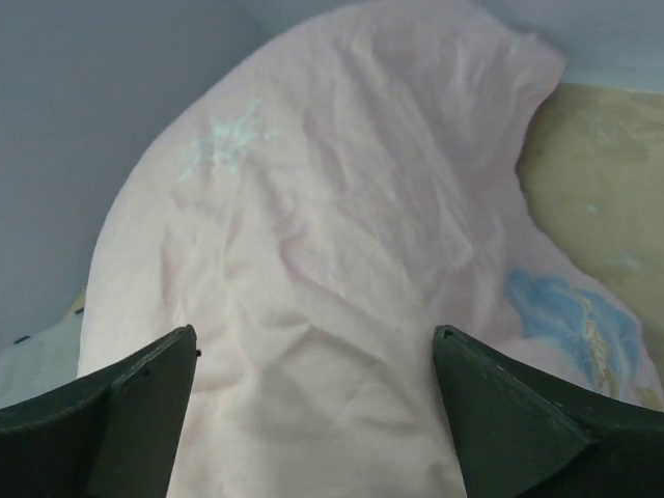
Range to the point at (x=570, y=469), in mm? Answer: It's 69 mm away.
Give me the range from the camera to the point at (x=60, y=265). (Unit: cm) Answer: Looks like 60.5 cm.
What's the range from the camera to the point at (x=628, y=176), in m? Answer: Roughly 0.327 m.
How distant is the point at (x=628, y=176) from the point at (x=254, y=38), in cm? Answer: I'd say 56.8 cm.
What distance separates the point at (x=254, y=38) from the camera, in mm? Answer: That's 697 mm.
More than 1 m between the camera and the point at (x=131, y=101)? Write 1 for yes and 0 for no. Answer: 0
